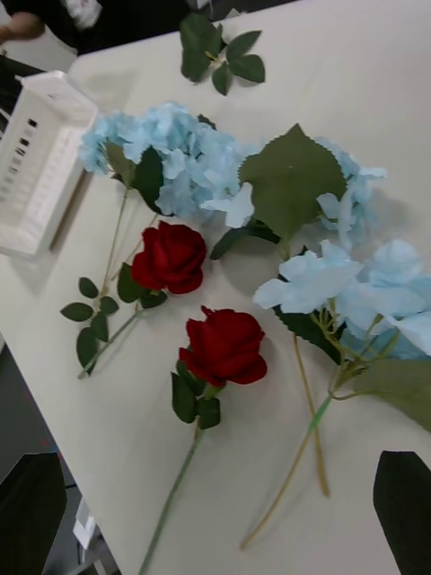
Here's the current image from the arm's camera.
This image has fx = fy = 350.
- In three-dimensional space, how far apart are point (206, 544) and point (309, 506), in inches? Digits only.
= 4.8
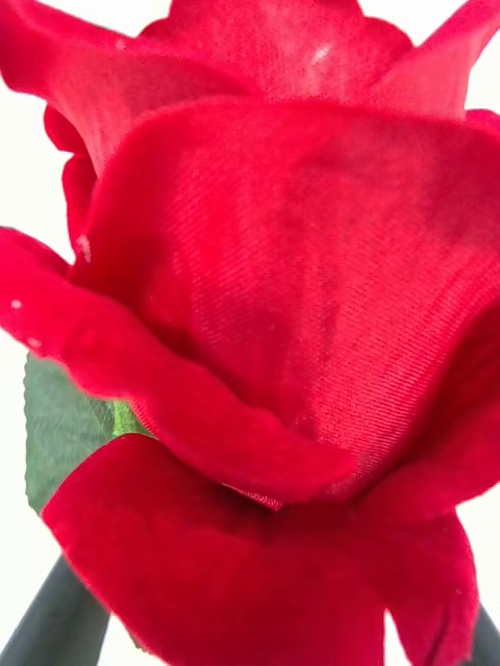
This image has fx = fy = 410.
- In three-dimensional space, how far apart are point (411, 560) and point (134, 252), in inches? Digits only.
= 2.9
